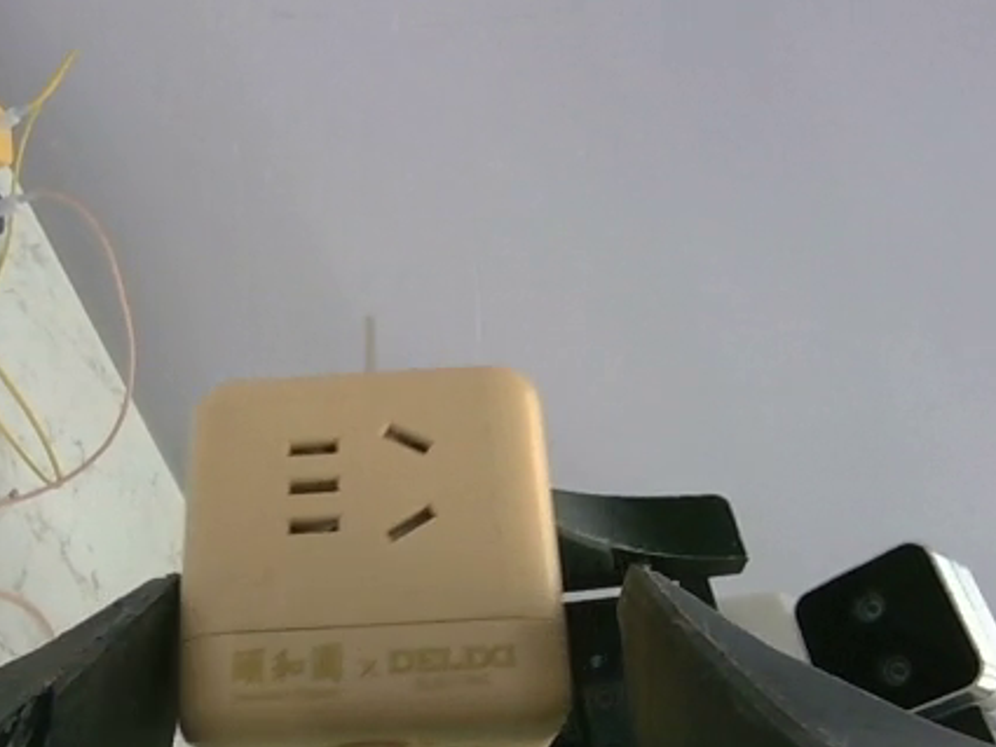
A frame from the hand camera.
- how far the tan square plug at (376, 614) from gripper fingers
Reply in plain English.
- Measured at the fingertips, my distance to the tan square plug at (376, 614) is 0.024 m.
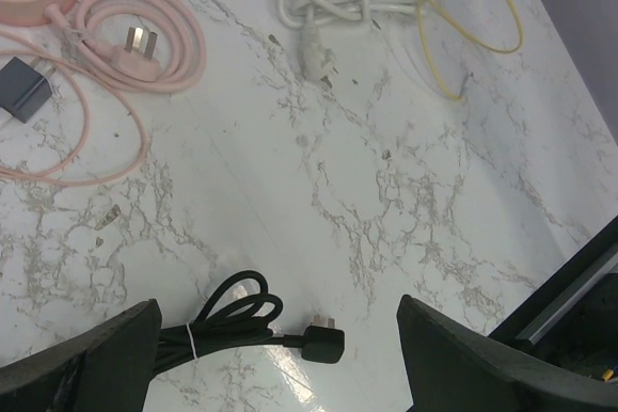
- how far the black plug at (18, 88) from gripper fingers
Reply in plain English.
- Measured at the fingertips, my distance to the black plug at (18, 88) is 0.287 m.
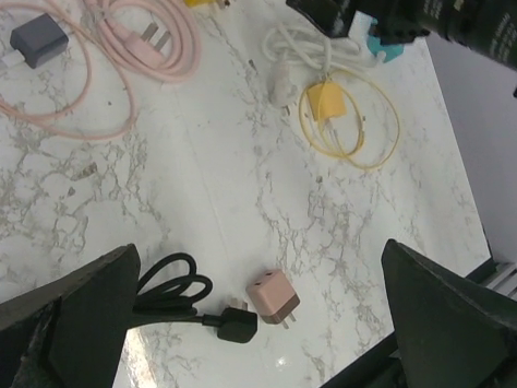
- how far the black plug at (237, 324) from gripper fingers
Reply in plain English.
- Measured at the fingertips, my distance to the black plug at (237, 324) is 0.278 m.
